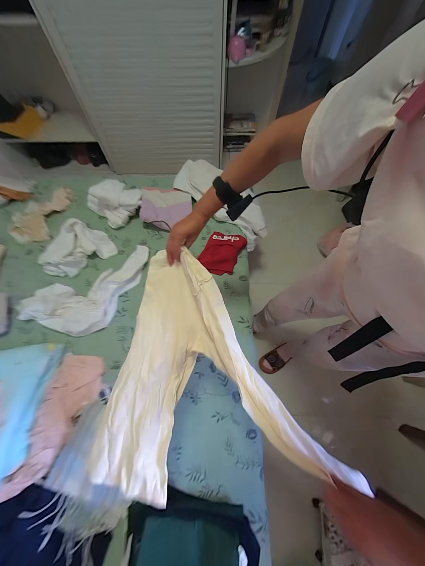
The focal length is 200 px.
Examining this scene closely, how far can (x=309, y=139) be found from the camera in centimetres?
29.0

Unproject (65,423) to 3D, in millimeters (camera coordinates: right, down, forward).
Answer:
(-489, 470, 659)

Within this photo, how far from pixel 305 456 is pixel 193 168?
1277 millimetres

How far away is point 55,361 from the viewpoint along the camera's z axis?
75.5 centimetres

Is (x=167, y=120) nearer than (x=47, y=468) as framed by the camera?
No

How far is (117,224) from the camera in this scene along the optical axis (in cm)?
104.2

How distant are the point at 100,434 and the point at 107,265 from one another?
2.354ft

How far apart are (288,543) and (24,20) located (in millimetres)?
2979

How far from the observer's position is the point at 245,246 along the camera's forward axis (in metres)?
0.966

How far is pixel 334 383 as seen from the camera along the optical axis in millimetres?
1174

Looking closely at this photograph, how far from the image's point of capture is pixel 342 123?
247mm

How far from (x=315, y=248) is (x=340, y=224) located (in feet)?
0.731

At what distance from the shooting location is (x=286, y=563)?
883 mm

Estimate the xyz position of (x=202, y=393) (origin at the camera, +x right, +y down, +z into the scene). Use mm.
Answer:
(-38, 407, 726)

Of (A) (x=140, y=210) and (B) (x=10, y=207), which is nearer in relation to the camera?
(A) (x=140, y=210)

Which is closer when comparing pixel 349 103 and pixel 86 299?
pixel 349 103

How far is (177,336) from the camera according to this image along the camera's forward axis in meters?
0.552

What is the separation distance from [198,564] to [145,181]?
153.8 cm

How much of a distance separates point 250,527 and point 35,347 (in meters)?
0.920

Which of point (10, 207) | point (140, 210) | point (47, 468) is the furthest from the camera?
point (10, 207)

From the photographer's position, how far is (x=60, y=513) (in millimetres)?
583

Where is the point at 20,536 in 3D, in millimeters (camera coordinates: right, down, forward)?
(-521, 688, 537)

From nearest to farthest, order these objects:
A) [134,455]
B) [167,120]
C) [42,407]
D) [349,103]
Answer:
[349,103] < [134,455] < [42,407] < [167,120]
